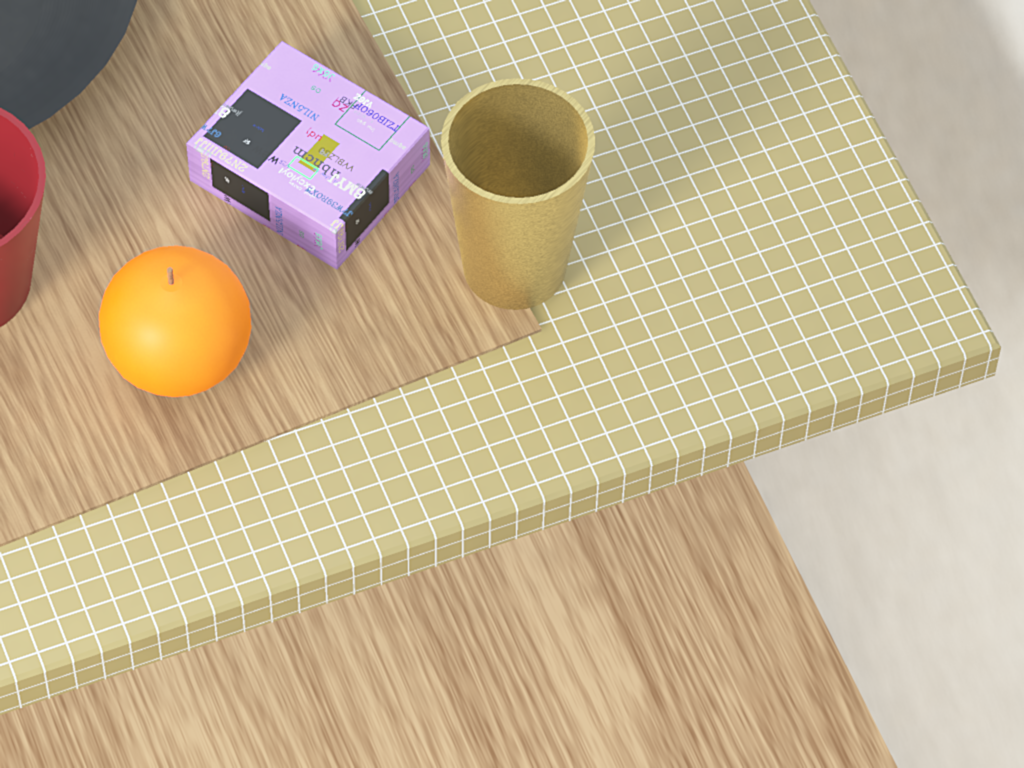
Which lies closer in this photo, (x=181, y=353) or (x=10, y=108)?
(x=181, y=353)

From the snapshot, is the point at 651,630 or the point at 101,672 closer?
the point at 101,672

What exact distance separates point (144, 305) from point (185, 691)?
2.884ft

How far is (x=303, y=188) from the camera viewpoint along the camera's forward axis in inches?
68.72

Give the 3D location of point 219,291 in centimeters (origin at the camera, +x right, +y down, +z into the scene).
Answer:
(-12.6, -4.0, 168.6)

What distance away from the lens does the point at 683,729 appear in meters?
2.52

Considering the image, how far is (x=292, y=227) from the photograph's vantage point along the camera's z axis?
1755 millimetres

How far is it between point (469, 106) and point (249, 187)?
11.9 cm

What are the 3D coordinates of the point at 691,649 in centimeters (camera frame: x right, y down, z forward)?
(11.6, 17.2, 254.6)

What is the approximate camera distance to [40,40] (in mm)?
1817

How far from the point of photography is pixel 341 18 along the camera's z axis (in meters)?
1.83

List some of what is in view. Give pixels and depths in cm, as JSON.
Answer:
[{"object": "cup", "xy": [516, 161], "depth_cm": 173.5}]

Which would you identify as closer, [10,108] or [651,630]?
[10,108]

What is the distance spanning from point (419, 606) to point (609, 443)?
85.9 centimetres

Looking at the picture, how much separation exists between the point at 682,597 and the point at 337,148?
866mm

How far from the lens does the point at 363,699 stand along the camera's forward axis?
2.52 metres

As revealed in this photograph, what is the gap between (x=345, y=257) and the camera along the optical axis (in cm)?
175.9

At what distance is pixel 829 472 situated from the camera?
243.9 centimetres
